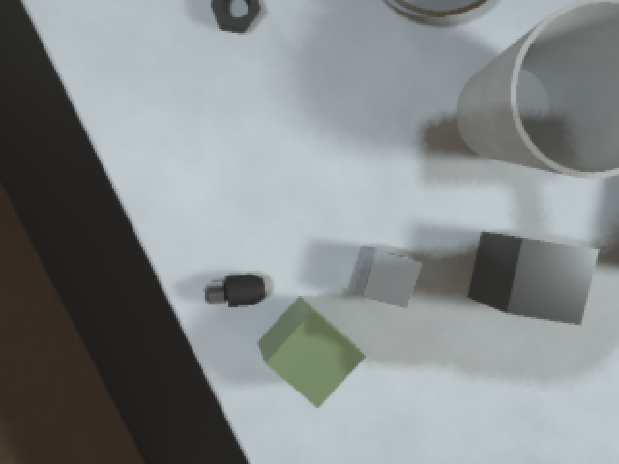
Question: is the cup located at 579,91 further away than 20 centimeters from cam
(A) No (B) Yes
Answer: B

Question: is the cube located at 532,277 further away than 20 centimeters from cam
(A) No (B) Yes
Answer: B

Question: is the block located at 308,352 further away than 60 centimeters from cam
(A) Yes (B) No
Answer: B

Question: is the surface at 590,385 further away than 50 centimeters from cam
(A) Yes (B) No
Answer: B

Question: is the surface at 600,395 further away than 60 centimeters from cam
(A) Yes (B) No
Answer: B

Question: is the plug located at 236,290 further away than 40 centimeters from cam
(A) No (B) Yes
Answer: A

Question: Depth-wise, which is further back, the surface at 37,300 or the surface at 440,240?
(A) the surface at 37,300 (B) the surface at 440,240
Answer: A

